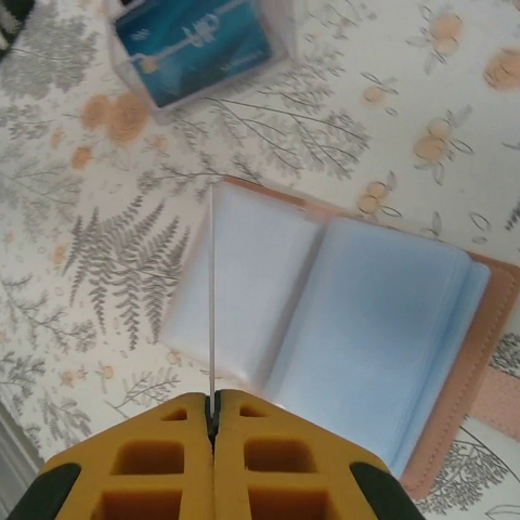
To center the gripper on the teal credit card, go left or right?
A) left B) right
A
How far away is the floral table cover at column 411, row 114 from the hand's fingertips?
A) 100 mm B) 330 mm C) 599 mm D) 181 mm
D
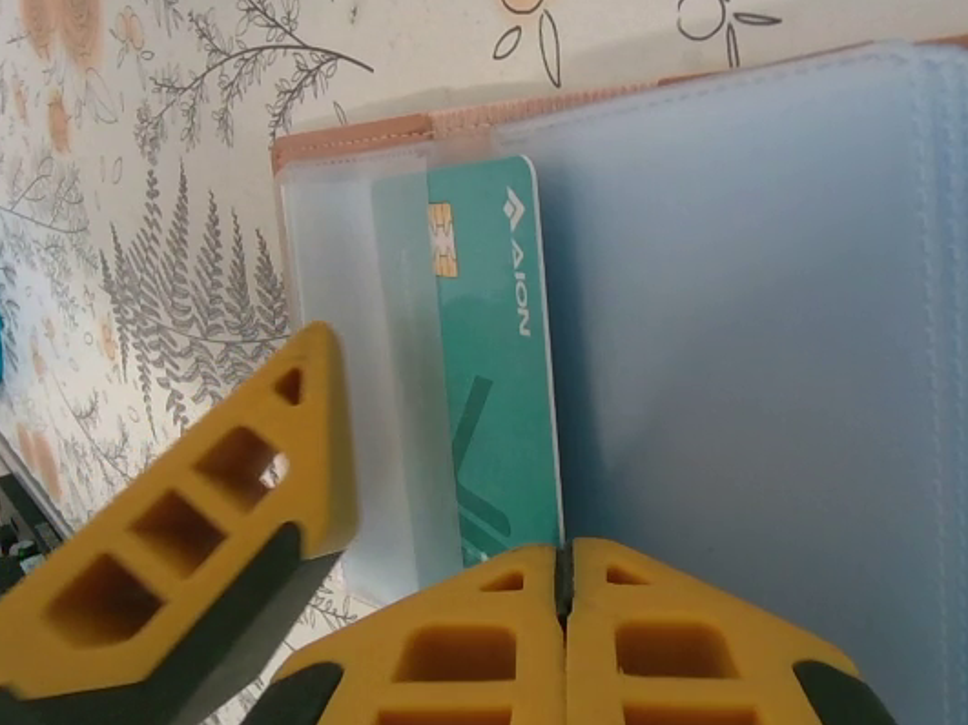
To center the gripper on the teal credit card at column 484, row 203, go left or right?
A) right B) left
B
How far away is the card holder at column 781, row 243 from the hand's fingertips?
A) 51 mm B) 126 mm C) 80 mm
A
